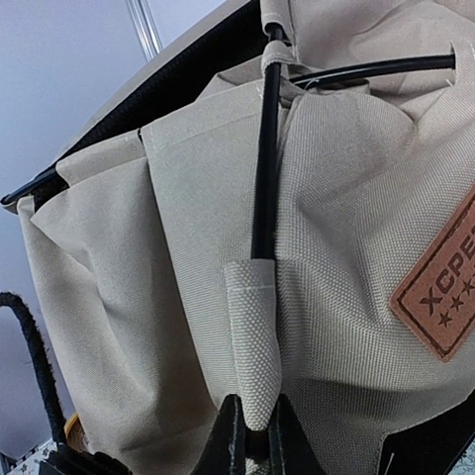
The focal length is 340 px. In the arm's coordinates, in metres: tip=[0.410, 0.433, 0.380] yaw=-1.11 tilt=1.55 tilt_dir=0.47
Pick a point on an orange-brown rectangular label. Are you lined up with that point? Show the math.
Orange-brown rectangular label: at (464, 257)
Spot straight below the gripper: (257, 408)
Error right in the image: about 0.081 m
Error up in the image: about 0.029 m
Image right, in the arm's axes = (cos(yaw), sin(yaw)) = (cos(-1.11), sin(-1.11)) = (0.445, -0.896)
Image up, in the arm's axes = (-sin(yaw), cos(yaw)) = (0.896, 0.445)
Move = error right * image right + error up * image up = 0.081 * (0.445, -0.896) + 0.029 * (0.896, 0.445) = (0.062, -0.060) m
Target = tip + move = (0.410, 0.433) + (0.062, -0.060) = (0.472, 0.373) m
Length of the move = sqrt(0.062^2 + (-0.060)^2) = 0.086 m
Lined up (within 0.02 m)? 0.086 >= 0.02, so no
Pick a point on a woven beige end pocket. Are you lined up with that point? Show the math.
Woven beige end pocket: at (253, 336)
Spot straight below the gripper: (257, 408)
Error right in the image: about 0.007 m
Error up in the image: about 0.004 m
Image right, in the arm's axes = (cos(yaw), sin(yaw)) = (cos(-1.11), sin(-1.11)) = (0.445, -0.896)
Image up, in the arm's axes = (-sin(yaw), cos(yaw)) = (0.896, 0.445)
Move = error right * image right + error up * image up = 0.007 * (0.445, -0.896) + 0.004 * (0.896, 0.445) = (0.007, -0.004) m
Target = tip + move = (0.410, 0.433) + (0.007, -0.004) = (0.417, 0.429) m
Length of the move = sqrt(0.007^2 + (-0.004)^2) = 0.008 m
Lined up (within 0.02 m)? 0.008 < 0.02, so yes
